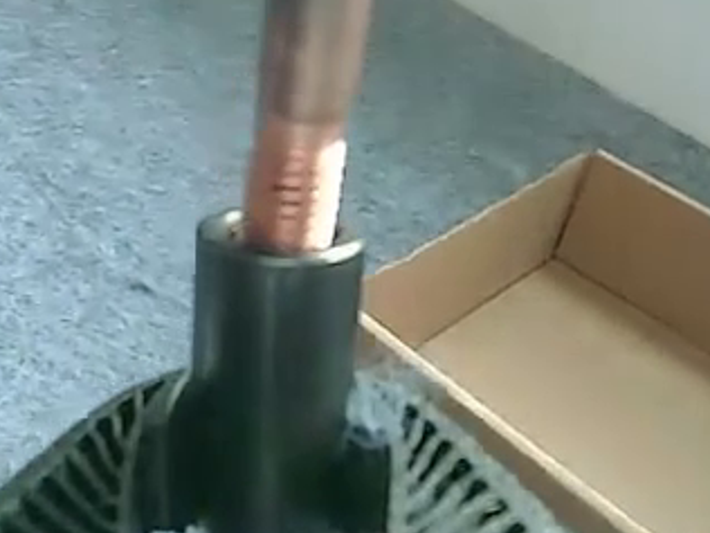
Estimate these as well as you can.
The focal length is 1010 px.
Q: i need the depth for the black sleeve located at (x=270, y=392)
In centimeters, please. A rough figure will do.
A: 10cm
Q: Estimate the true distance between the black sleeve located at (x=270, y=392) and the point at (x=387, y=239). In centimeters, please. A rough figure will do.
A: 31cm
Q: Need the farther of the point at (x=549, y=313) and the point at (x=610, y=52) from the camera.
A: the point at (x=610, y=52)
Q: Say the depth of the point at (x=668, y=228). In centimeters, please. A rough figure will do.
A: 37cm
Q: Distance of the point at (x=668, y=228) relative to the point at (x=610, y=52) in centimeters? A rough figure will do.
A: 20cm
